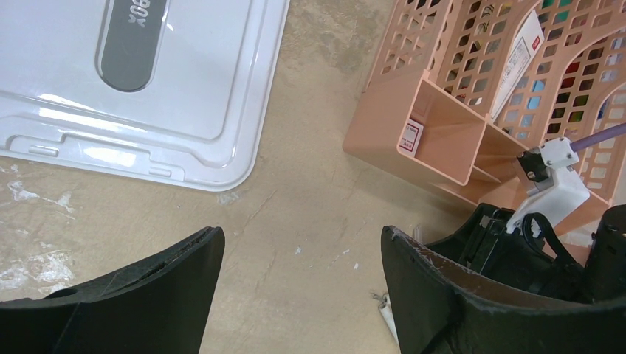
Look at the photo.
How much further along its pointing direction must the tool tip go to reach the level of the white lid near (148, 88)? roughly 12.8 cm
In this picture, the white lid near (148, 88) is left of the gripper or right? left
